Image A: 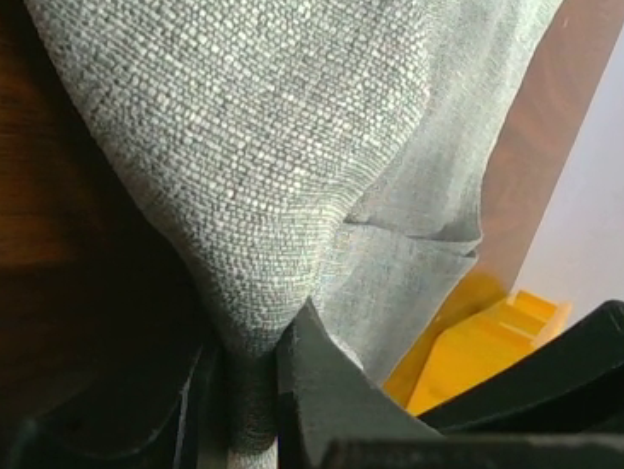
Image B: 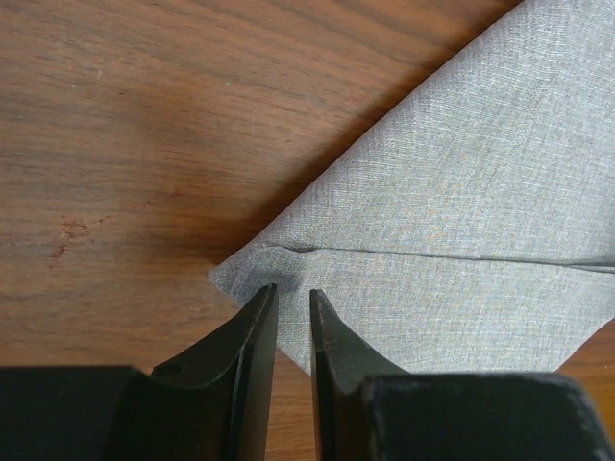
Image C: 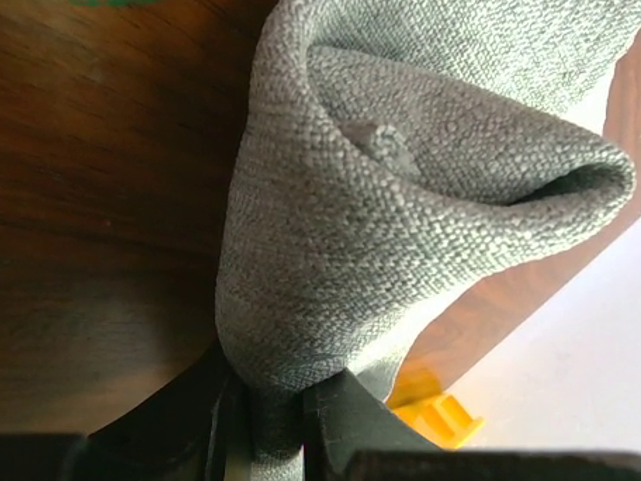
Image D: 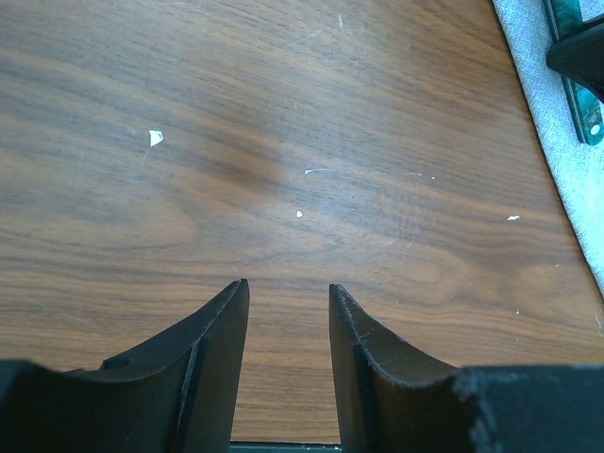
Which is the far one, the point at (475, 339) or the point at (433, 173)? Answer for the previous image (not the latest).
point at (475, 339)
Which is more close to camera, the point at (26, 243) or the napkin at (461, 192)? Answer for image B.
point at (26, 243)
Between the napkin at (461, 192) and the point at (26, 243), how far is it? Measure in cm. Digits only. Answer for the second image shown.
20
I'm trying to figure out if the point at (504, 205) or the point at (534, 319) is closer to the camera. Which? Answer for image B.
point at (504, 205)
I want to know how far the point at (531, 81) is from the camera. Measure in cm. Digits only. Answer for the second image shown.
18
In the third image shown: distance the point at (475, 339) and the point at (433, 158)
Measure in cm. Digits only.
53
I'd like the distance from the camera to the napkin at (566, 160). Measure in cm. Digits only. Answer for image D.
24
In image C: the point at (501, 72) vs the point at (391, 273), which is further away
point at (501, 72)
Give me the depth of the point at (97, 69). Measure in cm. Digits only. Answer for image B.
13
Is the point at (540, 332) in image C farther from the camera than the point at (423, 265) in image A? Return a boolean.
True
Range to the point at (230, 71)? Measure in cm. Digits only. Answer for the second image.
15
